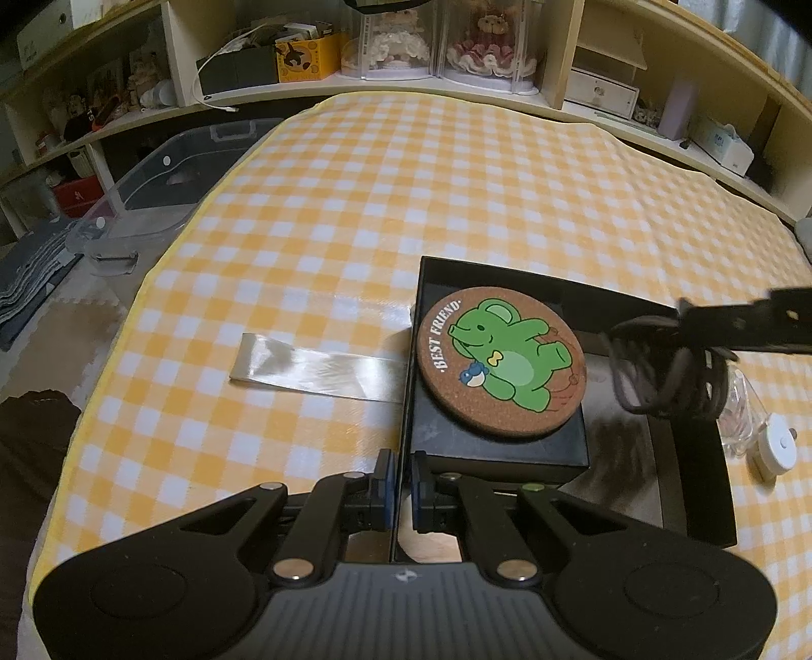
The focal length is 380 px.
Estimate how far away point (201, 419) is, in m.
0.220
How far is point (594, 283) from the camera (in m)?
0.316
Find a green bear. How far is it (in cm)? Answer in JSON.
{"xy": [492, 333], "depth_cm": 20.5}
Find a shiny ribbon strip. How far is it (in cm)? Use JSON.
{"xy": [266, 360], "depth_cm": 24.0}
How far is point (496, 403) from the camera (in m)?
0.181
